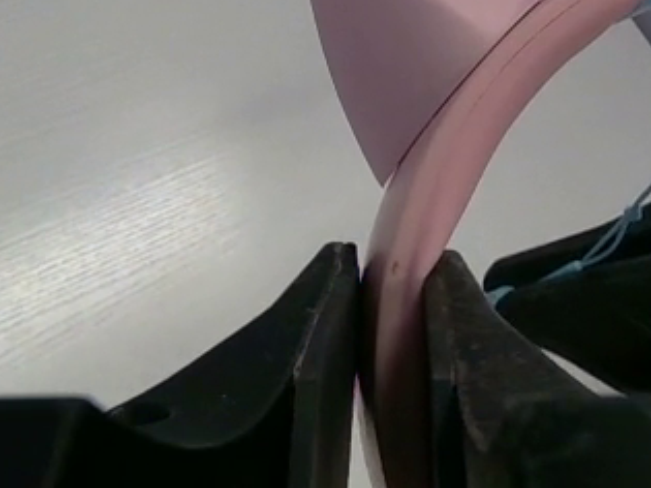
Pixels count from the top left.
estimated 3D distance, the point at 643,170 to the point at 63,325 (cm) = 48.5
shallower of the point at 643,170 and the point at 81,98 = point at 81,98
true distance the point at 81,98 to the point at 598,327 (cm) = 35.1
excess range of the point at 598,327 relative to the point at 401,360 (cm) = 13.8
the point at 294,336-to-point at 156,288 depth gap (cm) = 37.2
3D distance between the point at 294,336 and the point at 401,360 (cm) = 3.0
